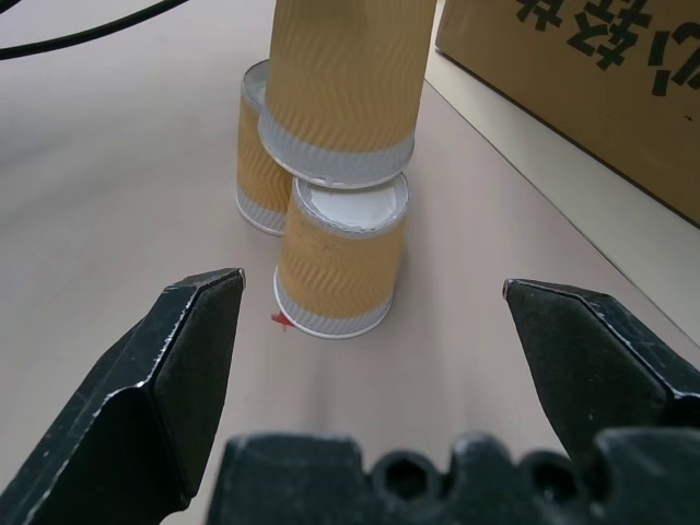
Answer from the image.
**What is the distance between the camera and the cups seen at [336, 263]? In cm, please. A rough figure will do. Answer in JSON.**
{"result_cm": 19}

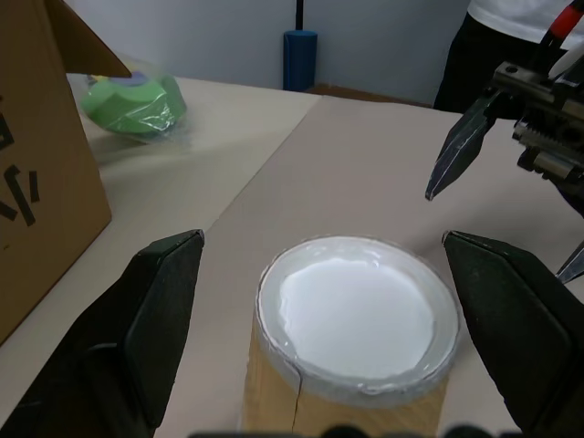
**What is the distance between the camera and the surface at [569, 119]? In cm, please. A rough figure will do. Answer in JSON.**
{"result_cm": 16}

